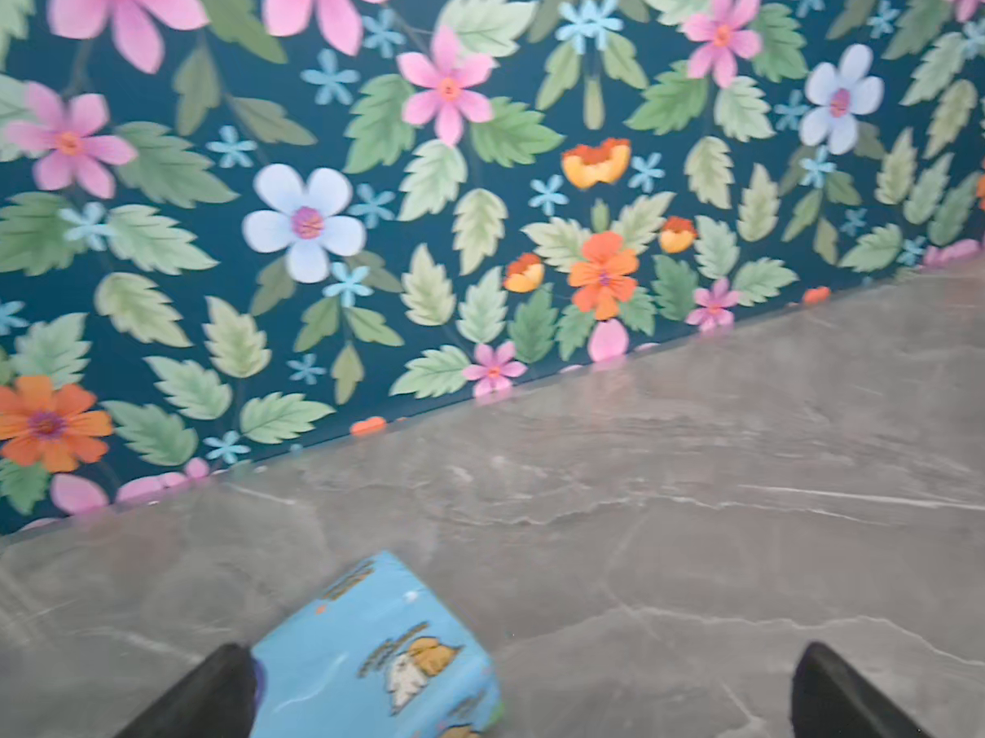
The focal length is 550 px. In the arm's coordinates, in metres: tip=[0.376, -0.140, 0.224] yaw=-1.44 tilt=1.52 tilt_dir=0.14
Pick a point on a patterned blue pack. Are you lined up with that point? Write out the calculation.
Patterned blue pack: pixel (368, 682)
Where the gripper would land, going straight down: below the picture
Offset right in the picture ≈ -0.090 m
Offset up in the picture ≈ 0.098 m
Picture right, in the arm's axes = (cos(yaw), sin(yaw)) = (cos(-1.44), sin(-1.44)) = (0.130, -0.991)
Picture up, in the arm's axes = (-sin(yaw), cos(yaw)) = (0.991, 0.130)
Move = offset right × picture right + offset up × picture up = -0.090 × (0.130, -0.991) + 0.098 × (0.991, 0.130) = (0.085, 0.102) m
Target = tip + move = (0.376, -0.140) + (0.085, 0.102) = (0.461, -0.038) m
Distance to move = √(0.085² + 0.102²) = 0.133 m
Lined up (within 0.02 m)? 0.133 ≥ 0.02, so no
